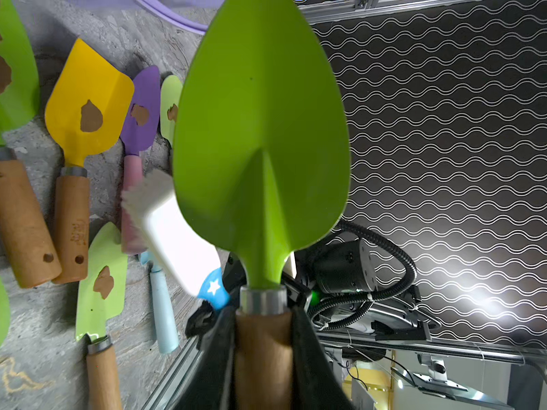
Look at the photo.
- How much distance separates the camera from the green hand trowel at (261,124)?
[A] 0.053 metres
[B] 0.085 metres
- B
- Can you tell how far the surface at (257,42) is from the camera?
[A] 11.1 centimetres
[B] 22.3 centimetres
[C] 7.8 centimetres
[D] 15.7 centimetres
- C
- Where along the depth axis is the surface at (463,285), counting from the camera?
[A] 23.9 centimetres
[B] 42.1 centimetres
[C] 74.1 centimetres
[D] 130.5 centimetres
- C
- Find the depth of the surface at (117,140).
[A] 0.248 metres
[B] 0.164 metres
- A
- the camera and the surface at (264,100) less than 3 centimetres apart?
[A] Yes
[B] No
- B
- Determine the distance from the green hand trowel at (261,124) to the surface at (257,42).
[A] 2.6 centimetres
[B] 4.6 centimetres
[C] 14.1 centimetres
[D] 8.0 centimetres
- A
